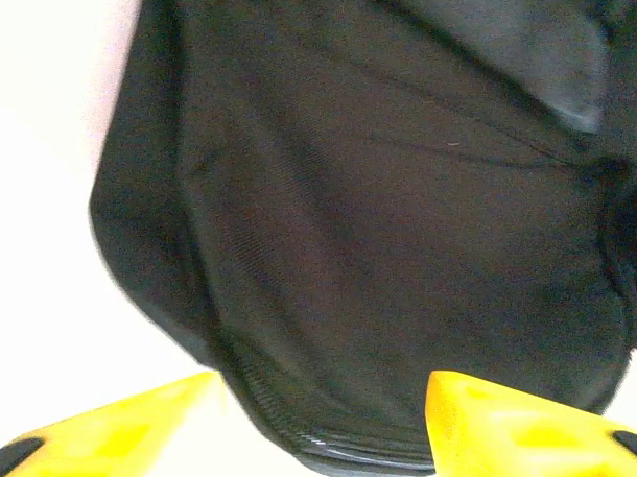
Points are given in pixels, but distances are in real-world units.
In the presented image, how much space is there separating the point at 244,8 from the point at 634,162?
25.6cm

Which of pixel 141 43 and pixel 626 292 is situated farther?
pixel 626 292

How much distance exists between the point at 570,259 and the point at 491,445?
22.9cm

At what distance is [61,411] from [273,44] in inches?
7.36

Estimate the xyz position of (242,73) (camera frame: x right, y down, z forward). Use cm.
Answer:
(-3.3, -7.2, 17.9)

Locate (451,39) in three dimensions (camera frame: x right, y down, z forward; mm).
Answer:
(65, -98, 200)

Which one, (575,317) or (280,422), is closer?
(280,422)

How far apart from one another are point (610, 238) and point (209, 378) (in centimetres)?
27.7

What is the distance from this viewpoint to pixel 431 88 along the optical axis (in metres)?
0.206

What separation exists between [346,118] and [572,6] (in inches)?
5.73

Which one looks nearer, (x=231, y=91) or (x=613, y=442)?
(x=613, y=442)

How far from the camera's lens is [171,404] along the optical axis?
7.6 centimetres

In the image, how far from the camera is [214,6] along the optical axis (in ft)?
0.580

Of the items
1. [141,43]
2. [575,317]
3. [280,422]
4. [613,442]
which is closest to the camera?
[613,442]

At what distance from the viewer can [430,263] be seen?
0.208 metres

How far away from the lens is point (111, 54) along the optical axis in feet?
0.619

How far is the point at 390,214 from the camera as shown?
0.657 feet

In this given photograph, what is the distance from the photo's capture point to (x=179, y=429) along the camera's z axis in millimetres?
67

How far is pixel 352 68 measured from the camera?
0.634 ft

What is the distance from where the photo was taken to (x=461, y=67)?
8.16 inches

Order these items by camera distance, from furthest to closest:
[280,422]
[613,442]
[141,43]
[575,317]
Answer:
[575,317] → [141,43] → [280,422] → [613,442]

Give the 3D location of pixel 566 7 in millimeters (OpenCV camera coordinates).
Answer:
(133, -124, 218)

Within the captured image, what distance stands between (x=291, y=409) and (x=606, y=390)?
0.167 metres
